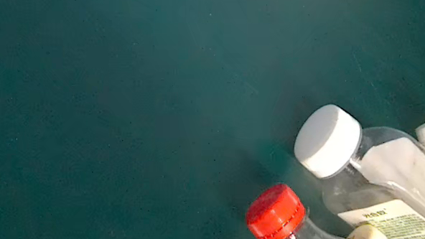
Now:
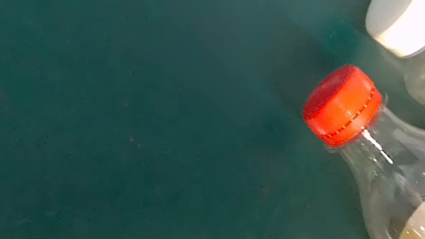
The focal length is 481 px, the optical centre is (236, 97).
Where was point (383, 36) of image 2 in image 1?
[307, 161]
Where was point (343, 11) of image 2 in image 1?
[277, 139]
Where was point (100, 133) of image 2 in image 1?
[87, 226]
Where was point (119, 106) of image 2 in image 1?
[104, 205]
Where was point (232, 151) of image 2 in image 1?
out of view
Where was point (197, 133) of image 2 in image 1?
[162, 230]
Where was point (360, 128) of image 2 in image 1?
[288, 233]
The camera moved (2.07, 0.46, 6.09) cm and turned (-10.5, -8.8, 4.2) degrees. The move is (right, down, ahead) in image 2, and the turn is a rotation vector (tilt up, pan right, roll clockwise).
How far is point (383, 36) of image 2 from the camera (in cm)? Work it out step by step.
Match in image 1: (307, 161)
Lens distortion: small, but non-square pixels can throw off triangulation
Estimated depth ≈ 20.9 cm
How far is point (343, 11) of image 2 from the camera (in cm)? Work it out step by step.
Match in image 1: (277, 139)
Lens distortion: small, but non-square pixels can throw off triangulation
Estimated depth ≈ 24.3 cm
